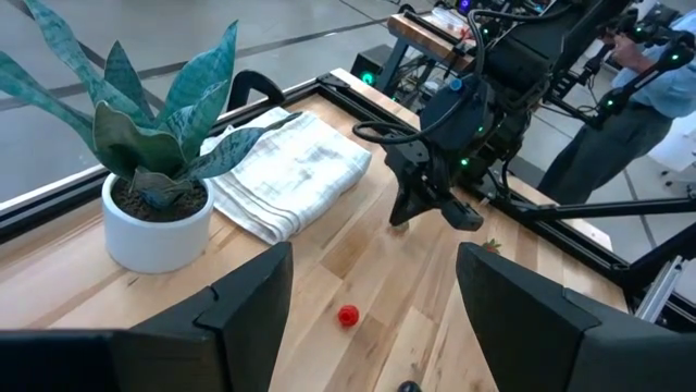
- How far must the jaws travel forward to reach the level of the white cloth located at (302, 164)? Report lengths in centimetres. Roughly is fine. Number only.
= 42
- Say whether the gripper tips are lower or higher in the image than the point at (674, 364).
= higher
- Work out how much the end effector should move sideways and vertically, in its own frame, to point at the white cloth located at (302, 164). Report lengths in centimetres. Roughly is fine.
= 8 to the left and 8 down
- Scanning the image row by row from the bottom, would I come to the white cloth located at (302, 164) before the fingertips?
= no
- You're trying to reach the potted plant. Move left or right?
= left
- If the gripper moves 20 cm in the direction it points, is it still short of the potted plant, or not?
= no
